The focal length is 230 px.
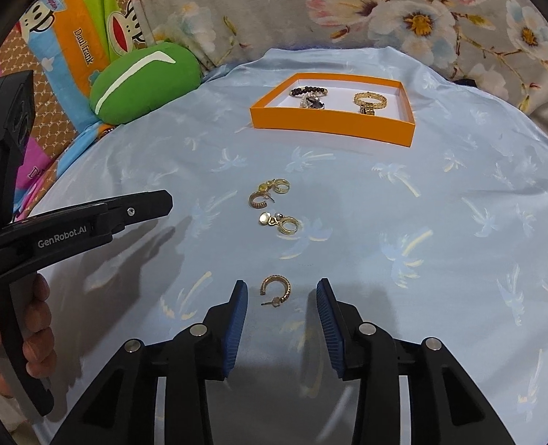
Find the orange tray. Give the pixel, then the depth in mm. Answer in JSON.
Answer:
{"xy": [332, 123], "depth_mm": 243}

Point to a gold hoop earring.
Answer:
(275,288)

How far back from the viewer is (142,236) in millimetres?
184

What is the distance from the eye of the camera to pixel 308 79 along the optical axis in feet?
1.263

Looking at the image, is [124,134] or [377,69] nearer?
[377,69]

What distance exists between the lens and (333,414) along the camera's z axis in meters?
0.080

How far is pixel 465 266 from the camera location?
0.387 feet

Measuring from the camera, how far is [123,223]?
112 millimetres

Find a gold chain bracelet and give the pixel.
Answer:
(370,101)

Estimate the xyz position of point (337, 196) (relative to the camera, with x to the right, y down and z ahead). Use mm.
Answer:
(52, -22, 181)

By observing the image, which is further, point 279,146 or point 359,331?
point 279,146

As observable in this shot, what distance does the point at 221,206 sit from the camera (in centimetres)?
19.3

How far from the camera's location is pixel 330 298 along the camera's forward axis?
0.097 meters

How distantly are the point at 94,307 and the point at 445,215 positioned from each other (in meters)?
0.310

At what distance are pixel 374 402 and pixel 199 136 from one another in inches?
13.47

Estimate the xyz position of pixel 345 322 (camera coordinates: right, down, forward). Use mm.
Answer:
(28, 39, 80)

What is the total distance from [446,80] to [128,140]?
2.359 feet

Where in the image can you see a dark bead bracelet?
[308, 90]

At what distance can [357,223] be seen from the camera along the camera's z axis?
15.9 cm

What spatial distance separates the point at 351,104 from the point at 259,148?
188mm

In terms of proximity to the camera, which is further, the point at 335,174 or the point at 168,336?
the point at 335,174
